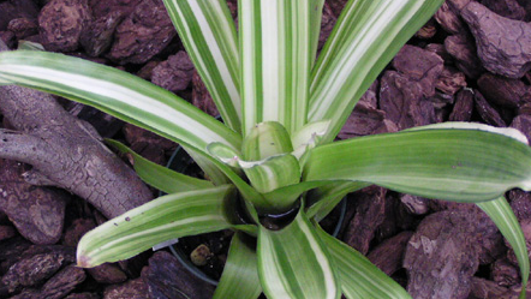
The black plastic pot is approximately 0.15 m in width.
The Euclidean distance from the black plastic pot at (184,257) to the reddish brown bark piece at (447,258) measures 0.22 m.
